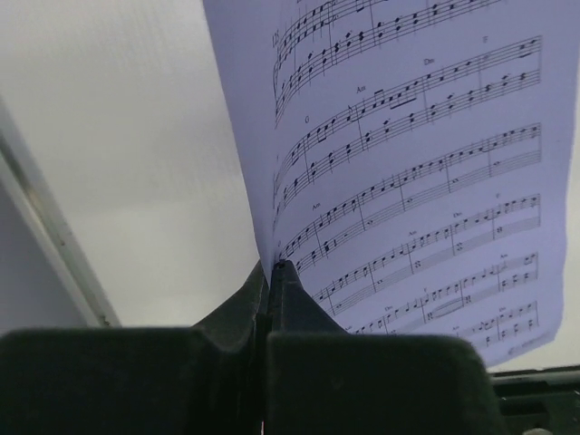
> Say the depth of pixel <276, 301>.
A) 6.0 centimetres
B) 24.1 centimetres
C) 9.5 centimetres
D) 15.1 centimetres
C) 9.5 centimetres
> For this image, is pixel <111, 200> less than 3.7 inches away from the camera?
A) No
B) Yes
A) No
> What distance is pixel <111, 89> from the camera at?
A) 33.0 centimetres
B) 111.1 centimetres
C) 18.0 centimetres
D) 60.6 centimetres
C) 18.0 centimetres
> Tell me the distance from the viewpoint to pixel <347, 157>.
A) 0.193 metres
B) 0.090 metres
A) 0.193 metres
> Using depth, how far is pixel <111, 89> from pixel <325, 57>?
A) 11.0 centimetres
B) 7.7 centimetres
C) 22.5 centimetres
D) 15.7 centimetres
A) 11.0 centimetres
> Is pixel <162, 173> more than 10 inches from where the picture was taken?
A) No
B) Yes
A) No
